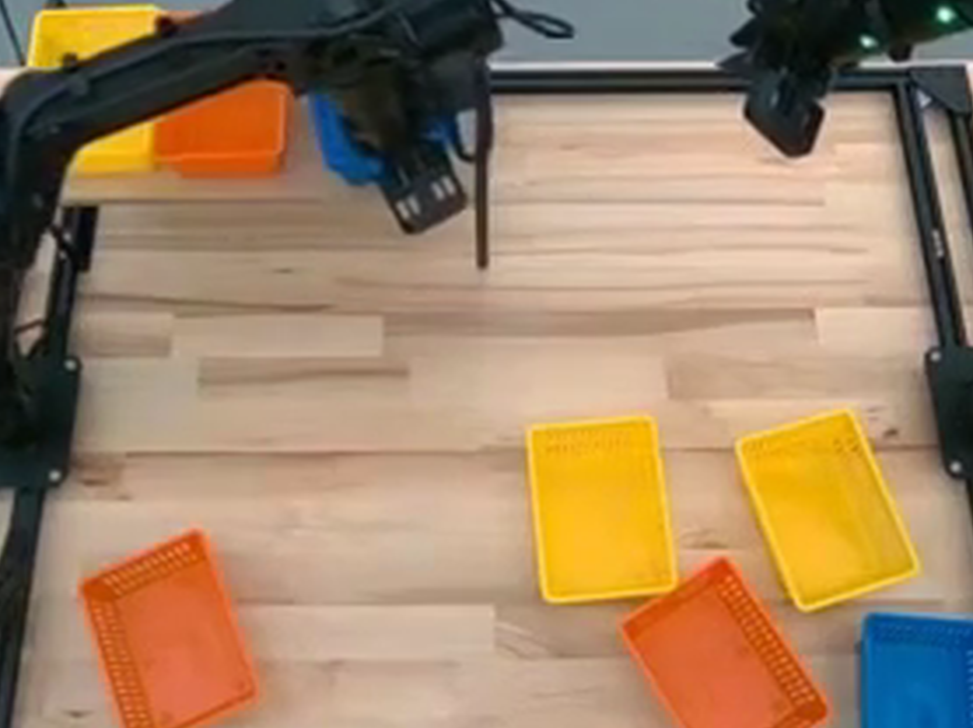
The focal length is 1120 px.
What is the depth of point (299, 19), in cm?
68.9
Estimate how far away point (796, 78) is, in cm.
71.2
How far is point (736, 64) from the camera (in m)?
0.79
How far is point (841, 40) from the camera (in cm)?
70.8
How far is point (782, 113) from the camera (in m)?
0.70
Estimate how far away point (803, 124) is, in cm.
71.2
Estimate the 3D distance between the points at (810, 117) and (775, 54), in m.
0.06
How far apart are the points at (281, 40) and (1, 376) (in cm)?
40.9
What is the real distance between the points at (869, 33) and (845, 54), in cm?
2.9
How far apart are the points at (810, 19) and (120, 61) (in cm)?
43.1
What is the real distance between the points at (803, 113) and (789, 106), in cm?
1.3
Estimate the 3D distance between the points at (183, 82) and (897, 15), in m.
0.43
